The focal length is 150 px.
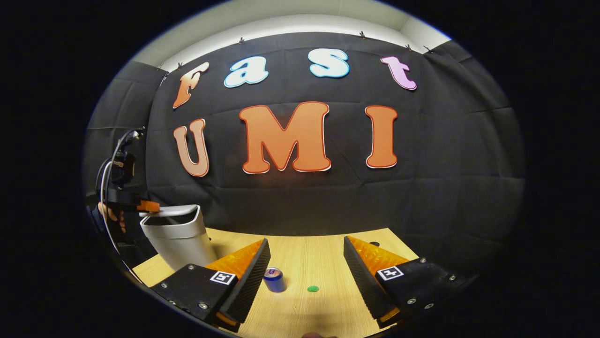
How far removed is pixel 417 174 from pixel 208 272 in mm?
804

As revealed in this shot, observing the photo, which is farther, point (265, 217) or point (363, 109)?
point (265, 217)

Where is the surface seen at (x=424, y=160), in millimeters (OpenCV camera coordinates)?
(610, -74, 545)

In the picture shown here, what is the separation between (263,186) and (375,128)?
21.36 inches

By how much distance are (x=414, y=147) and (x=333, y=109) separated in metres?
0.424

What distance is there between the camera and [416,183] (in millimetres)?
572

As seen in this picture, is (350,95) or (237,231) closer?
(350,95)

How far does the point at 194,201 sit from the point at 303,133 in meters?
0.670

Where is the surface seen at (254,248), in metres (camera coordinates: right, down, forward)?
(-0.042, 0.078, 0.118)

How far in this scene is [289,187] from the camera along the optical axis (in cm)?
60.1

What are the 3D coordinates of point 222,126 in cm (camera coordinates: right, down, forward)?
(-34.0, -23.8, 57.0)

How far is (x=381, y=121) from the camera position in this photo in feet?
1.731

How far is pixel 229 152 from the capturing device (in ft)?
1.929

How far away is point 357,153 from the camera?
560 millimetres

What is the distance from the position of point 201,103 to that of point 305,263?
93.8cm

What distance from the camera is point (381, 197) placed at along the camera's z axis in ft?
1.966

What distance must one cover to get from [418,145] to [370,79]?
0.412m

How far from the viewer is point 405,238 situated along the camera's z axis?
0.645 m

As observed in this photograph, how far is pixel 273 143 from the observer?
561 mm

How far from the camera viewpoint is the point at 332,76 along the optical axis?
1.665 ft
